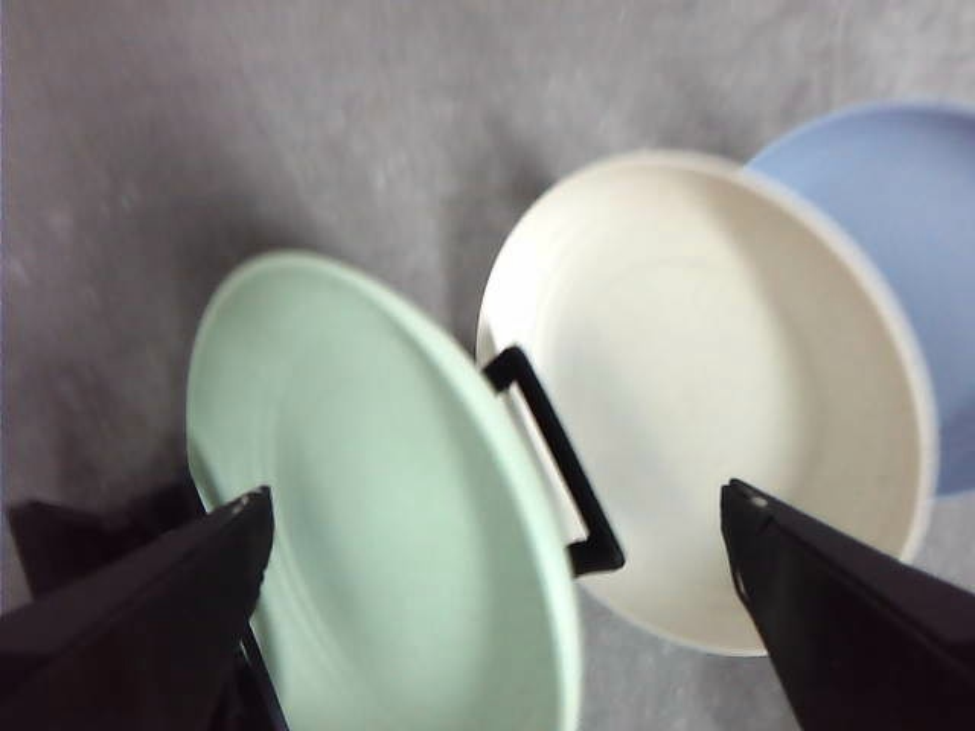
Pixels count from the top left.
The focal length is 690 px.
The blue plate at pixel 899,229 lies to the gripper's right.
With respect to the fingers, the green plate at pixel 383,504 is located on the left.
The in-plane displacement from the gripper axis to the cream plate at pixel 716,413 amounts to 3.4 inches right and 1.7 inches down.
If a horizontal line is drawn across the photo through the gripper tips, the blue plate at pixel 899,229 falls above it.
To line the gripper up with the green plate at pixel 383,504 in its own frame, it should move 1.5 inches left and 2.2 inches down.
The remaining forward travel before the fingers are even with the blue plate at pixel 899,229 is 9.1 inches.
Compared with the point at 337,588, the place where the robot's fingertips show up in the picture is higher.
